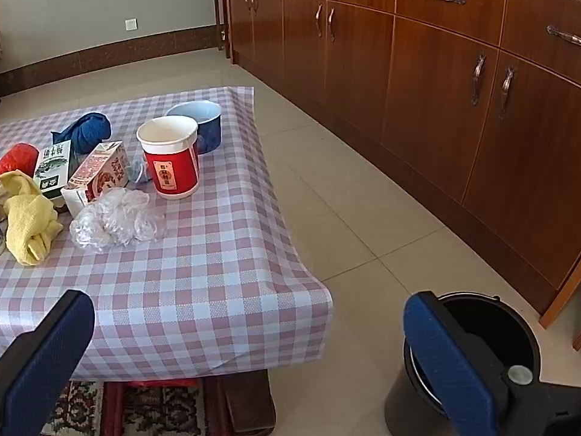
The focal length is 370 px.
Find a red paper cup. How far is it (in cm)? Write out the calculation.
Position in the image: (168, 139)
Endpoints: (166, 116), (169, 198)
Size in pixels = √((169 − 166)² + (198 − 116)²) = 82 px
Physical size ≈ 9.7 cm
Distance = focal length × physical size / size in pixels = 370 × 9.7 / 82 = 43.8 cm
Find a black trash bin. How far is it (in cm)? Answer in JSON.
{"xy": [417, 423], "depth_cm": 45.9}
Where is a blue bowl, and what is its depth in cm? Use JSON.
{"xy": [212, 128], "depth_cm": 49.9}
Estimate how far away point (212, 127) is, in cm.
49.7
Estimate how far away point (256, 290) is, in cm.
31.2
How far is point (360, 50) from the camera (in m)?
1.177
